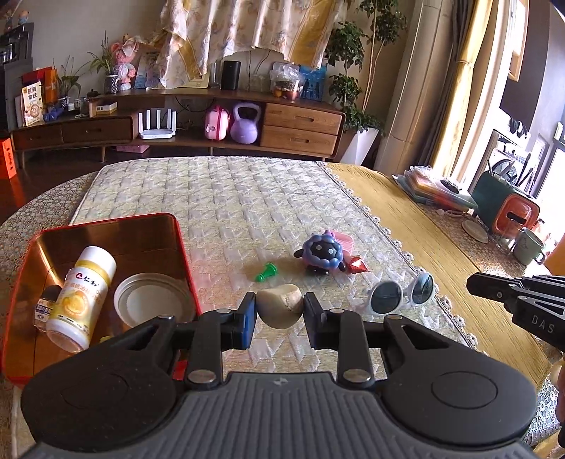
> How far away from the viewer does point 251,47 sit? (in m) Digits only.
1.382
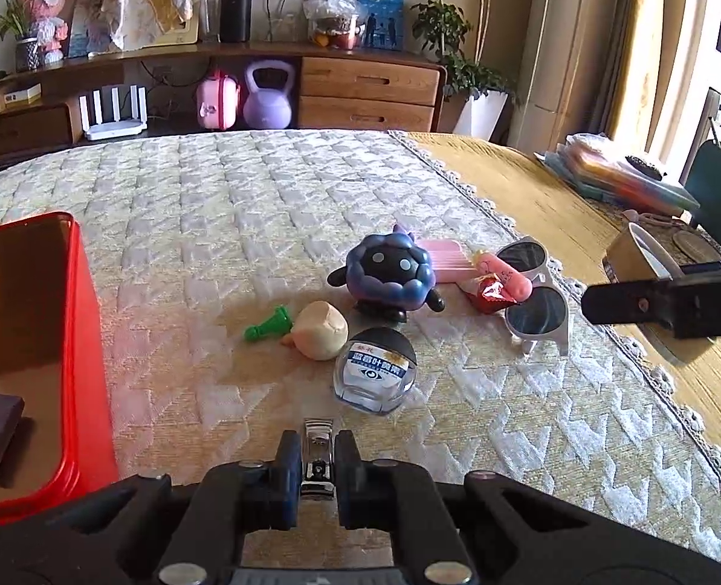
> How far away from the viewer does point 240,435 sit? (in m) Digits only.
0.186
